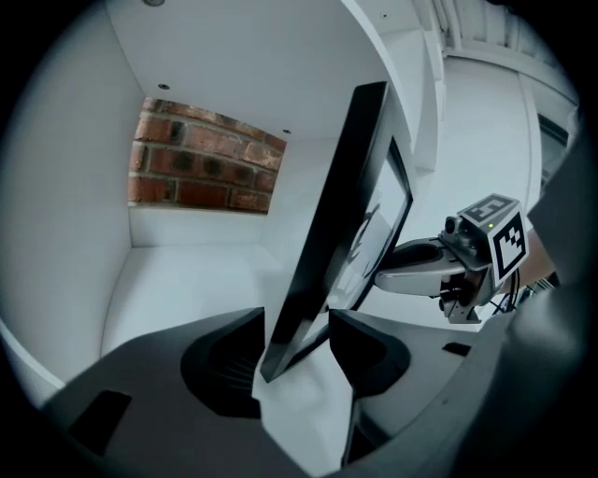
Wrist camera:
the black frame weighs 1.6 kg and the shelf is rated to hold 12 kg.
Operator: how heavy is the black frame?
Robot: the black frame weighs 1.6 kg.
Operator: Does the spot at <257, 131> or the white shelf board at pixel <178, 281> sit farther from the camera? Reply in plain English.
Robot: The more distant is the spot at <257, 131>.
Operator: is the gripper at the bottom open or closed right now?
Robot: its jaws are partly open, with a gap between the two black fingertips.
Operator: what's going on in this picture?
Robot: a black-framed picture is being handled with two grippers beside an empty white shelf compartment that has a brick wall showing behind it.
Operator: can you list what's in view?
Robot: black picture frame, white shelf unit, brick wall, two grippers
